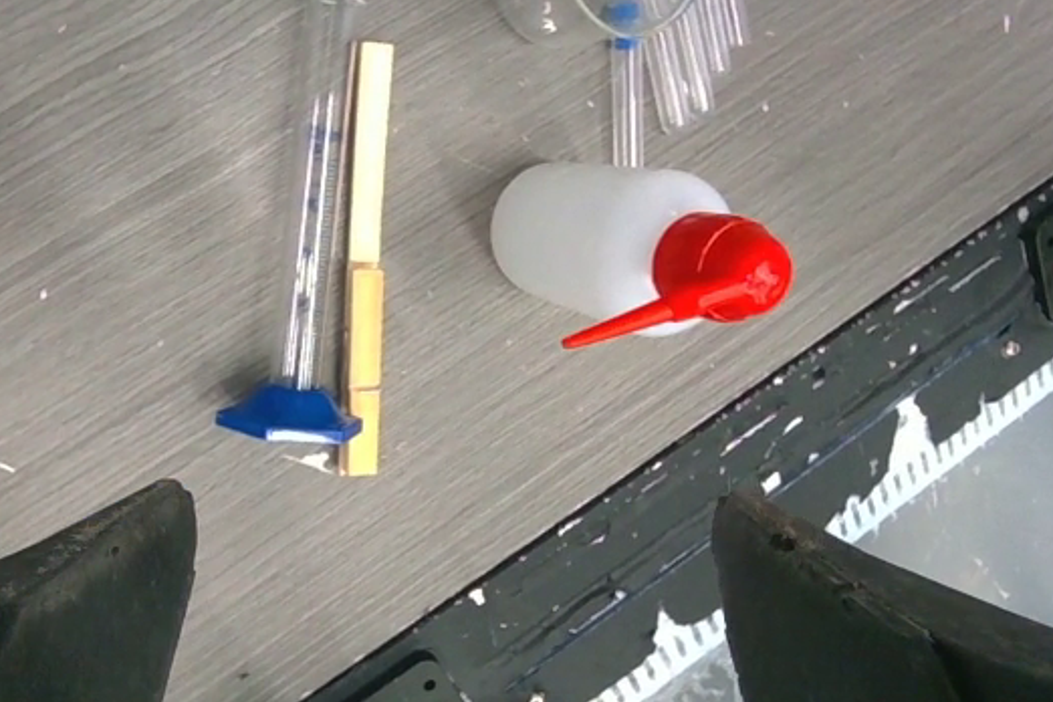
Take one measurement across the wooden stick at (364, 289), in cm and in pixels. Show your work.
True span ~ 17.3 cm
Edge pixels: (358, 475), (373, 44)
Span in the image = sqrt((373 - 358)**2 + (475 - 44)**2) = 431 px
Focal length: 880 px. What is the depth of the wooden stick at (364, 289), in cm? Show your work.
Distance = focal length * true span / span in the image = 880 * 17.3 / 431 = 35.3 cm
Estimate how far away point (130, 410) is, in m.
0.347
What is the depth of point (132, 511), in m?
0.125
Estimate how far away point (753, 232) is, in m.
0.262
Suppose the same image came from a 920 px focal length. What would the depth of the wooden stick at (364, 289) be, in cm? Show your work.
Distance = focal length * true span / span in the image = 920 * 17.3 / 431 = 36.9 cm
